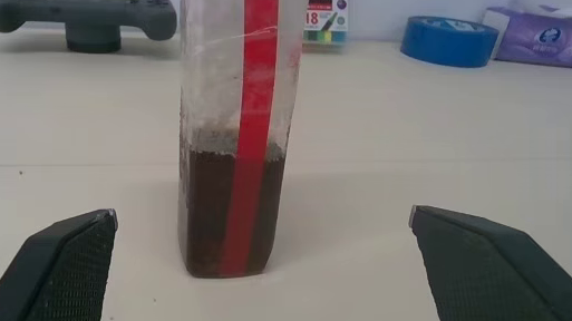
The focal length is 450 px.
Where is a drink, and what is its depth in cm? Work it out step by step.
Pixel: (228, 211)
Edges: (180, 94), (294, 97)
Size in pixels = sqrt((294 - 180)^2 + (97 - 94)^2) = 114 px
Physical size ≈ 4.8 cm
Distance = focal length * physical size / size in pixels = 450 * 4.8 / 114 = 18.9 cm
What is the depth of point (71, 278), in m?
0.08
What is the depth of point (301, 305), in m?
0.20
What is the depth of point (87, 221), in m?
0.09
